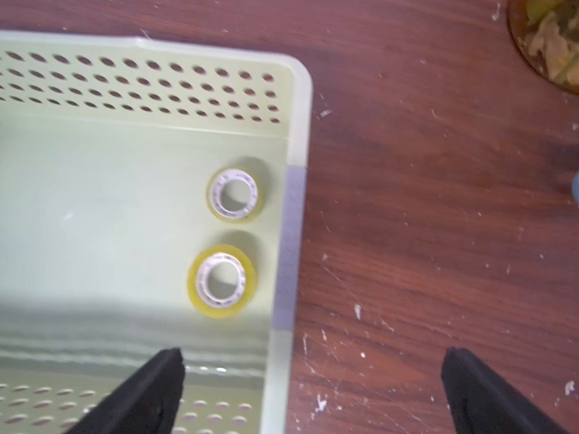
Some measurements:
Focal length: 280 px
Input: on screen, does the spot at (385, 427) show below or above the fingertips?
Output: below
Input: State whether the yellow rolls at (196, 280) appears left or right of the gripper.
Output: left
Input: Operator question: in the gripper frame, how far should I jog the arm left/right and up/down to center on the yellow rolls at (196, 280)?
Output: 84 mm to the left; 52 mm down
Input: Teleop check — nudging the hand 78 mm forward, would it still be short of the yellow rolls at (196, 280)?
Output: yes
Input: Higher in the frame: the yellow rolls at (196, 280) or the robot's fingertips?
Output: the yellow rolls at (196, 280)
